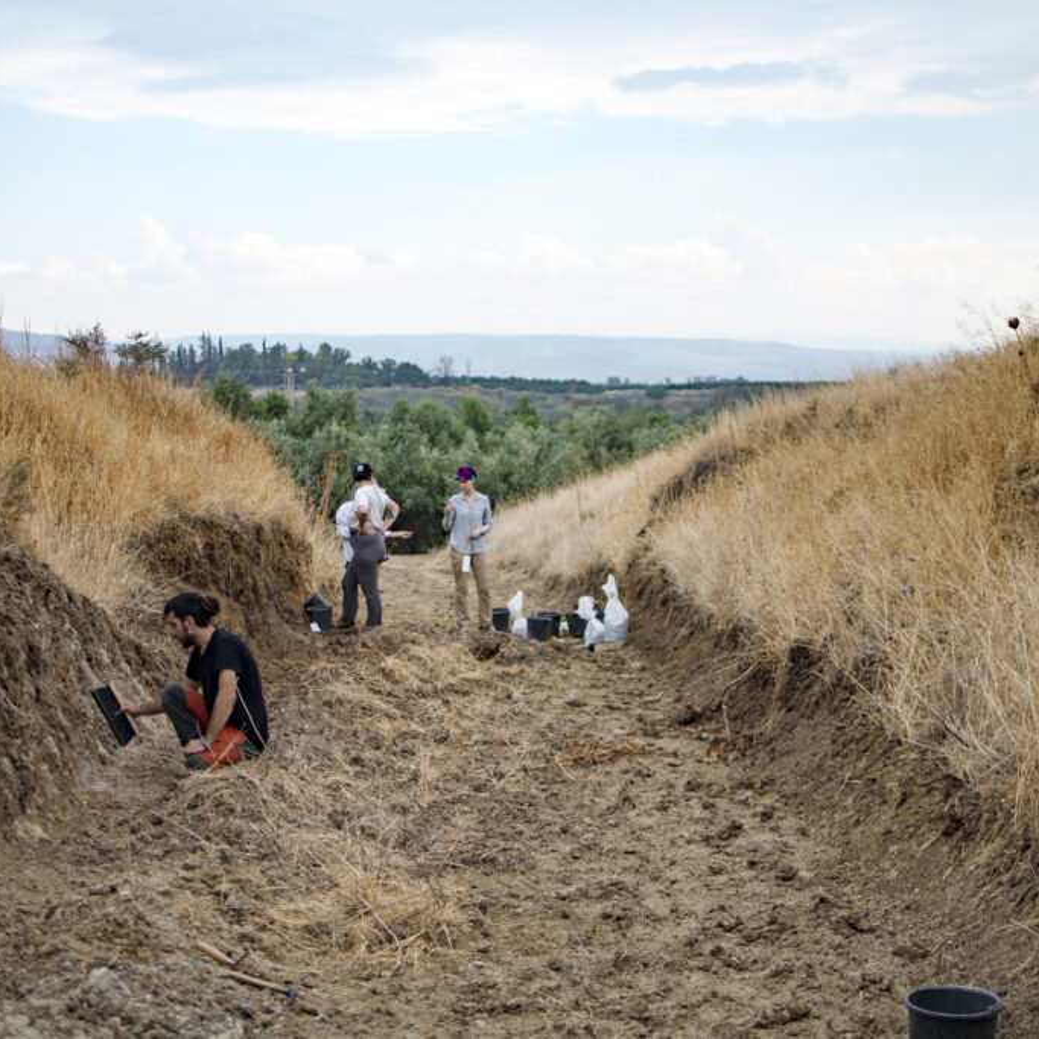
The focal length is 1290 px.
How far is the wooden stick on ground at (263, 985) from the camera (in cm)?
528.5
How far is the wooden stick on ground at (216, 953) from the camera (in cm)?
539.8
